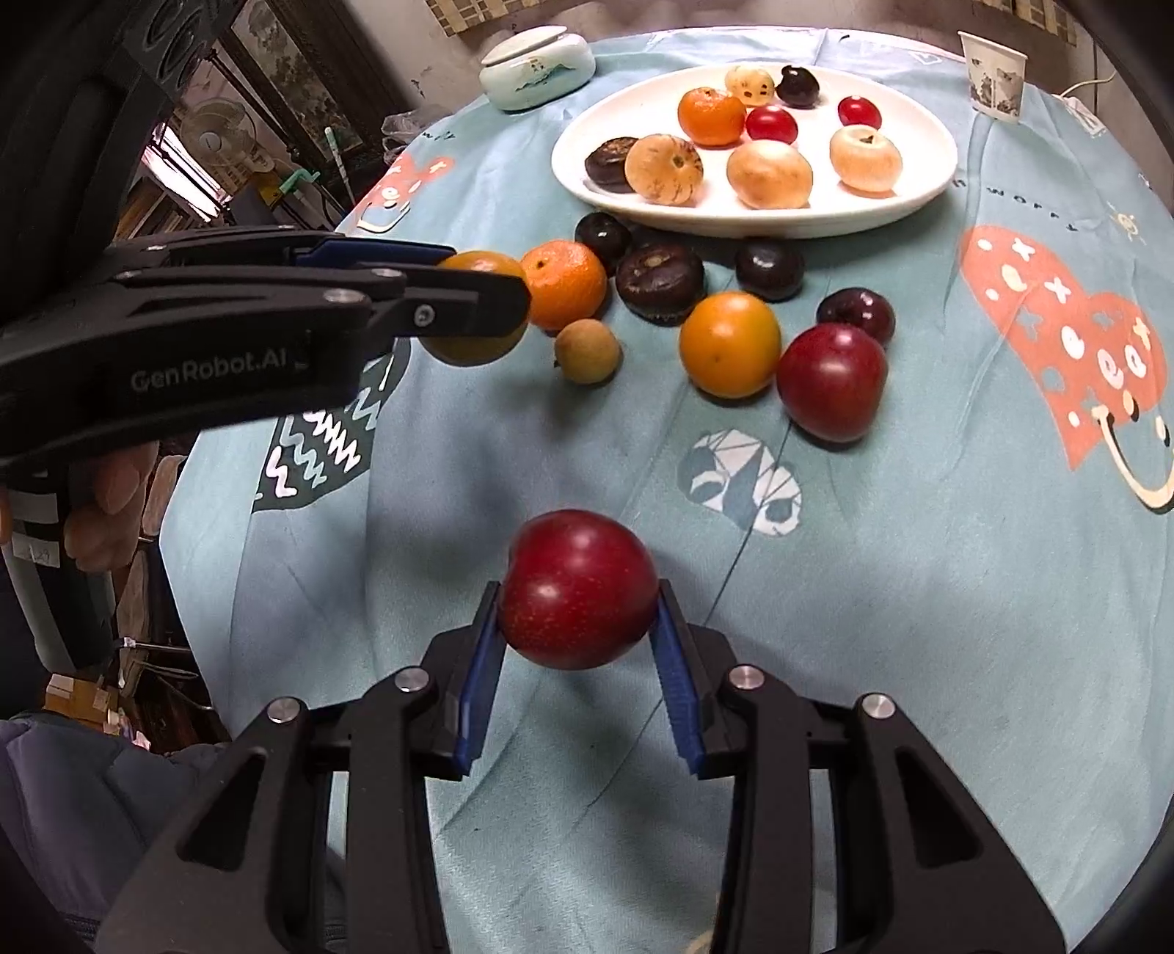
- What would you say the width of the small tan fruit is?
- Probably around 2.6 cm.
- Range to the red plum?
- 9.6 cm.
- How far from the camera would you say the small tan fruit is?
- Somewhere near 17.5 cm.
